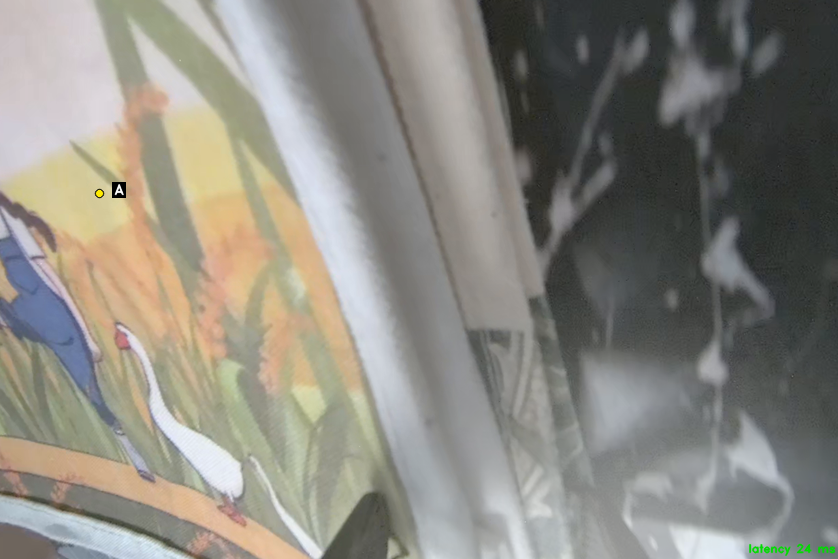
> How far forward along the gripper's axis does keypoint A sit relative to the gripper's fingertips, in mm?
roughly 34 mm
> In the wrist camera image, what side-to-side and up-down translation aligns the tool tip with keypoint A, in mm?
left: 88 mm / up: 53 mm
